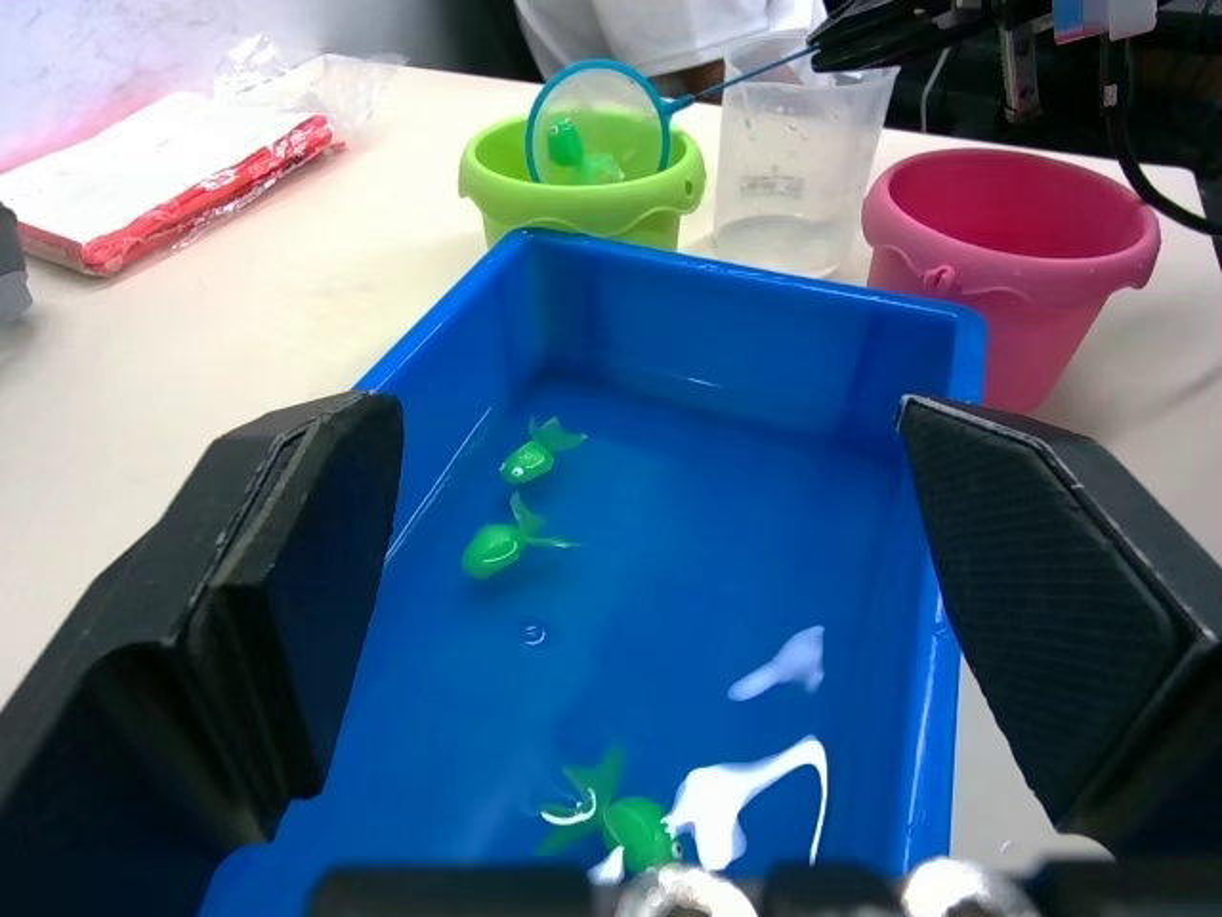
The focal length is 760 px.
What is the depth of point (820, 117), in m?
0.37
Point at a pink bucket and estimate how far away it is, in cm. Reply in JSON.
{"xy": [1041, 272], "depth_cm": 27.7}
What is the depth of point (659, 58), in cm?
83.8
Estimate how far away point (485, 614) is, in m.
0.26
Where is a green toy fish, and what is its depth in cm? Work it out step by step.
Position in the image: (631, 822)
Edges: (541, 847), (652, 802)
Span in the image = sqrt((652 - 541)**2 + (847 - 802)**2) = 120 px
Real span ~ 3.2 cm
Depth = focal length * real span / span in the image = 760 * 3.2 / 120 = 20.3 cm
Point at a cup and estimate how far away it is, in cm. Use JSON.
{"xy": [799, 128], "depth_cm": 37.3}
